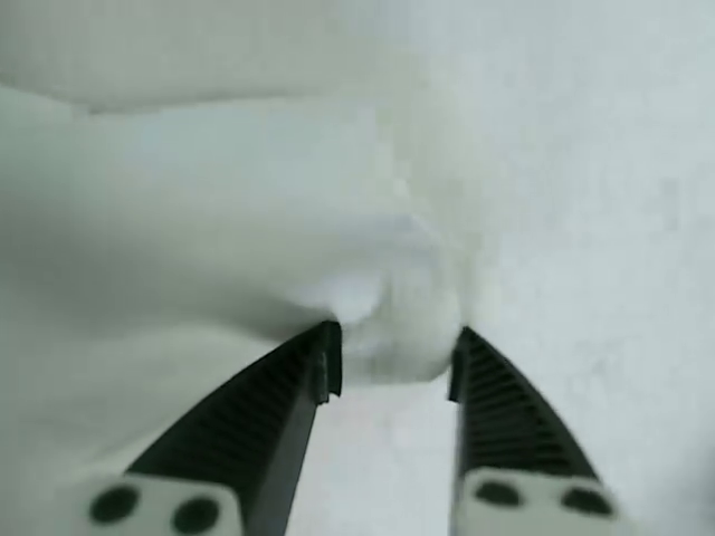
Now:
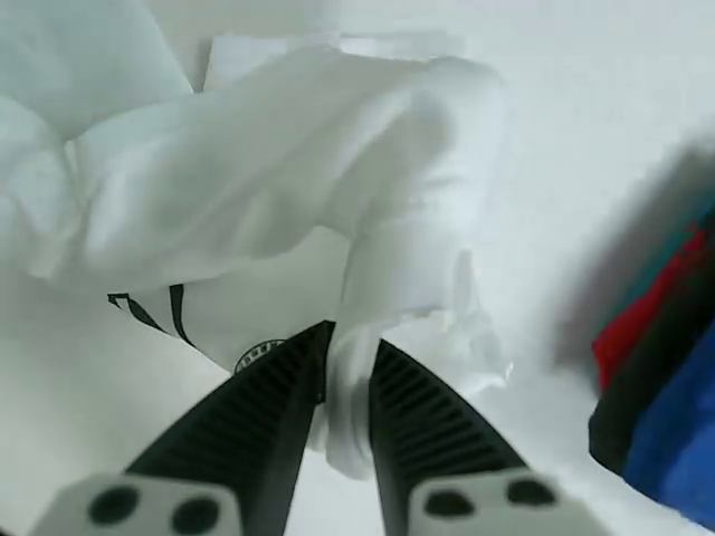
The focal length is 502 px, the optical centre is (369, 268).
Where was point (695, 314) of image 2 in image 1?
out of view
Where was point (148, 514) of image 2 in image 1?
on the gripper
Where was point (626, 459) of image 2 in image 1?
out of view
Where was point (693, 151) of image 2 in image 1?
out of view
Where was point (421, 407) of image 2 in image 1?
on the gripper
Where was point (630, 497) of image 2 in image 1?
out of view
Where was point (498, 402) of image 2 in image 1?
out of view
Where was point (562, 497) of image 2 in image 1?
on the gripper
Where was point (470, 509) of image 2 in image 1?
on the gripper
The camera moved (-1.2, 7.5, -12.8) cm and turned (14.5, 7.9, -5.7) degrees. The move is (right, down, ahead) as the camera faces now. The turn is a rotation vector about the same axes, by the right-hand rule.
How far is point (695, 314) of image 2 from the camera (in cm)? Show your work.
Same point in image 1: out of view, so can't triangulate
Estimated depth ≈ 20.5 cm
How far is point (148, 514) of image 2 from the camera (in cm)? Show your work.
Same point in image 1: it moves with the camera, so can't triangulate
Estimated depth ≈ 6.9 cm
